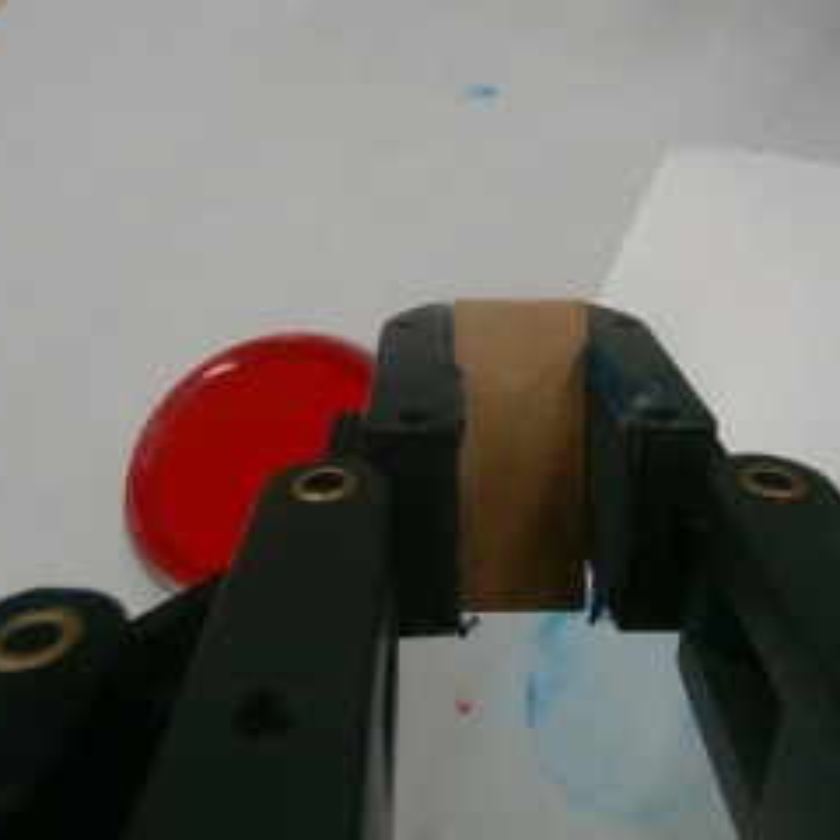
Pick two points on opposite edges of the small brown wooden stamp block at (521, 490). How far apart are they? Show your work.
True span ≈ 3.9 cm
Endpoints: (521, 302), (521, 607)
Apparent span = 607 − 302 = 305 px
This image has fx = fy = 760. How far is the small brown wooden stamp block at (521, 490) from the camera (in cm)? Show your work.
Depth = focal length × true span ÷ apparent span = 760 × 3.9 ÷ 305 = 9.7 cm
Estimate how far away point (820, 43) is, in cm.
25.2
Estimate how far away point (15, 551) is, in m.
0.216
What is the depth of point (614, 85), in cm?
26.1
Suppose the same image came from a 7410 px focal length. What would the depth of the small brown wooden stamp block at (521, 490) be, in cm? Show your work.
Depth = focal length × true span ÷ apparent span = 7410 × 3.9 ÷ 305 = 94.8 cm
